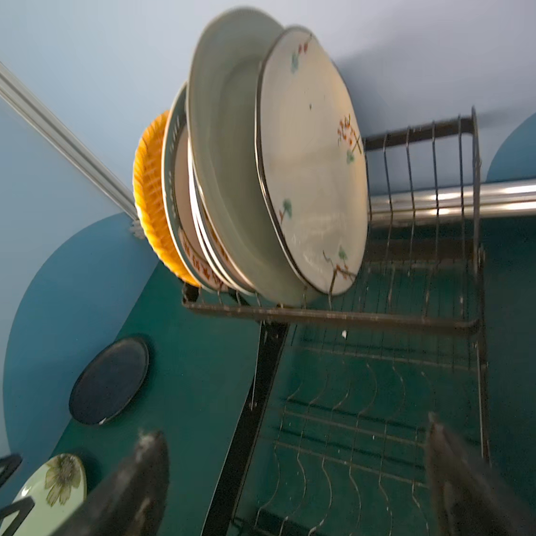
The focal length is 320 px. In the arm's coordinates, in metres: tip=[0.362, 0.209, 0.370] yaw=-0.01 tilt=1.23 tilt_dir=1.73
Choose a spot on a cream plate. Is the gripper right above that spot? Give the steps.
Cream plate: pixel (309, 143)
Spot straight below the gripper: (428, 528)
Gap right in the picture ~ 0.005 m, after correcting for the viewing angle (in raw pixels, the point is left of the landing spot)
Gap up in the picture ~ 0.219 m
Picture right, in the arm's axes = (cos(yaw), sin(yaw)) = (cos(-0.01), sin(-0.01)) = (1.000, -0.010)
Picture up, in the arm's axes = (-sin(yaw), cos(yaw)) = (0.010, 1.000)
Move = gap right * picture right + gap up * picture up = 0.005 * (1.000, -0.010) + 0.219 * (0.010, 1.000) = (0.007, 0.219) m
Target = tip + move = (0.362, 0.209) + (0.007, 0.219) = (0.369, 0.428) m
Distance to move = sqrt(0.007**2 + 0.219**2) = 0.219 m
Lined up (within 0.02 m)? 0.219 >= 0.02, so no
